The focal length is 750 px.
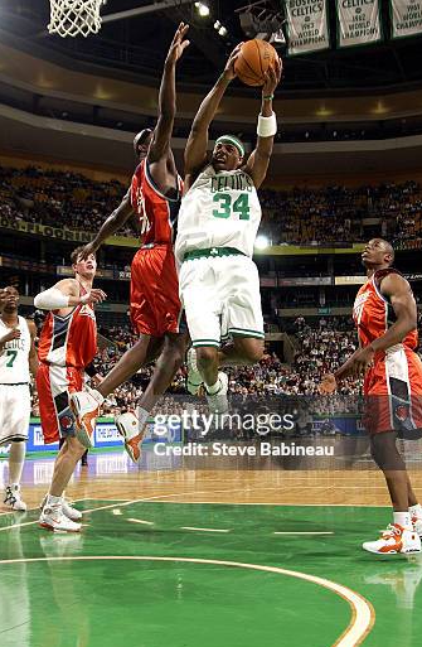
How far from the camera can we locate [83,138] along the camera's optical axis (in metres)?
31.7

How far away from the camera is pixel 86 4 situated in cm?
1327

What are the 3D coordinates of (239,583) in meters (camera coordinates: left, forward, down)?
(-0.17, 4.37, 1.50)

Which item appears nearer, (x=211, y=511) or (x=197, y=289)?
(x=197, y=289)

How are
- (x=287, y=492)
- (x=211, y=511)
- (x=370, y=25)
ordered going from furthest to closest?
(x=370, y=25) → (x=287, y=492) → (x=211, y=511)

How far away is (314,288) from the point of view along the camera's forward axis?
3749 cm

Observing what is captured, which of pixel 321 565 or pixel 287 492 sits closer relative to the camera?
pixel 321 565

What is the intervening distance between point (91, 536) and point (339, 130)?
31638 mm

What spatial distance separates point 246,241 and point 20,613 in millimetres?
2696

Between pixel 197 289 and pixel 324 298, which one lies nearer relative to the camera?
pixel 197 289

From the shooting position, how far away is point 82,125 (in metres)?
31.2

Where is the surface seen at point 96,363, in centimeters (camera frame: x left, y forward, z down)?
(409, 2669, 144)

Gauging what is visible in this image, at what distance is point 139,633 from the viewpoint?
3305 mm

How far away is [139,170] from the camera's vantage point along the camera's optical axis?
221 inches

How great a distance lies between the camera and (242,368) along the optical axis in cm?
2918

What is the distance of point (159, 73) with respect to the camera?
108 feet

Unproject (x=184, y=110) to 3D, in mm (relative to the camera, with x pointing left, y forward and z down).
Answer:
(1208, 33903, -9727)

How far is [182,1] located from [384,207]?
61.7 ft

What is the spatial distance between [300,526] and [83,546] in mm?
2089

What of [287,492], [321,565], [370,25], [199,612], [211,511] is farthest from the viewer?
[370,25]

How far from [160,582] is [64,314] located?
11.4 feet

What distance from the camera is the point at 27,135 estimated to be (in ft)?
102

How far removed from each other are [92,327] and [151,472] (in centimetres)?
767
